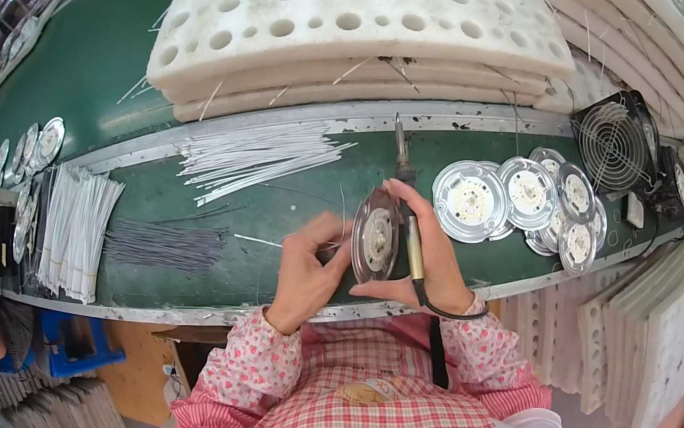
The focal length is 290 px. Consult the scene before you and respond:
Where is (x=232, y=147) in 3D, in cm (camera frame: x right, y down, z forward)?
(-14.7, -8.7, 35.7)

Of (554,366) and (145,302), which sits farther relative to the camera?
(554,366)

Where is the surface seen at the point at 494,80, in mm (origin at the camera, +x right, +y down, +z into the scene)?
(205, -187, 329)

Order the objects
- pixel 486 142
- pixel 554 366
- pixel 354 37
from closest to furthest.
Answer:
pixel 354 37 → pixel 486 142 → pixel 554 366

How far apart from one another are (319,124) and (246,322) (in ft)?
0.847

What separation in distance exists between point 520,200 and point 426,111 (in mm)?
183

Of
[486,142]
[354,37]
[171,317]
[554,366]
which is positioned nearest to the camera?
[354,37]

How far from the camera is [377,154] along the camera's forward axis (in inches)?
14.38

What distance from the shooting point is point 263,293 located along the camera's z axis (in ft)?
1.117

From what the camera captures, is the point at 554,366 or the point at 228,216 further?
the point at 554,366

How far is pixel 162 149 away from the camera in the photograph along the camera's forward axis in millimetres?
360

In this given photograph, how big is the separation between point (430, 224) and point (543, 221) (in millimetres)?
218

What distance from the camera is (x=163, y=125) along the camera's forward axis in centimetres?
37.0

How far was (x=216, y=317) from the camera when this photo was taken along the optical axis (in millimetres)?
334

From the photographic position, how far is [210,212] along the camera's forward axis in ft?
1.150

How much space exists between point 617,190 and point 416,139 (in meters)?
0.362

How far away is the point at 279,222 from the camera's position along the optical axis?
352 millimetres

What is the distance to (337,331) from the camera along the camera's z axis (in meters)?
0.435

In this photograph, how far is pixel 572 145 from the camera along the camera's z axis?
37.8 centimetres

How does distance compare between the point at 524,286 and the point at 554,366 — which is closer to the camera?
the point at 524,286

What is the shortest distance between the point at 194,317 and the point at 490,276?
400mm

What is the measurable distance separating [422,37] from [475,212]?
22.6 centimetres

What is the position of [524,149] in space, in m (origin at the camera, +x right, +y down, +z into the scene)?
(0.274, -0.100, 0.368)
